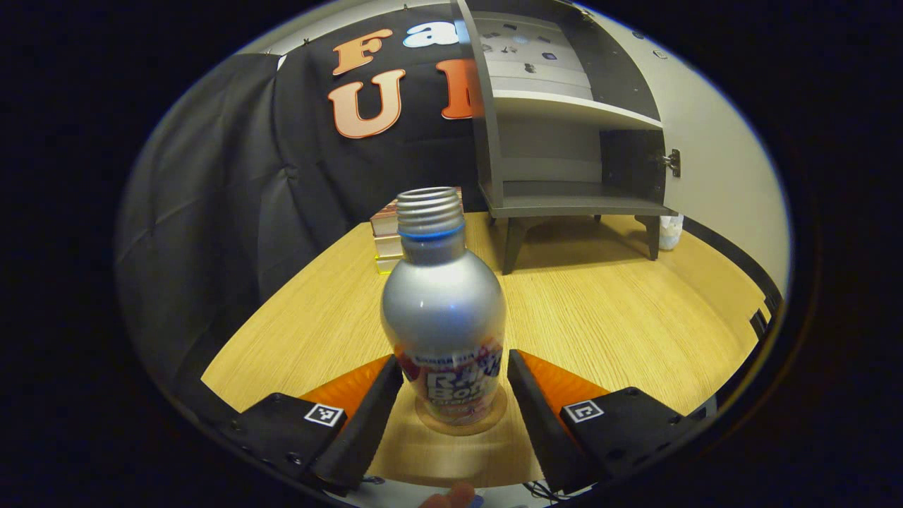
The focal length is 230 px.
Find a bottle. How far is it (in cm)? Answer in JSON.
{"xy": [443, 300], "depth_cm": 8.9}
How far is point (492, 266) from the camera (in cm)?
46.3
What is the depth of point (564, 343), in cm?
24.9
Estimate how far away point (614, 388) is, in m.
0.165
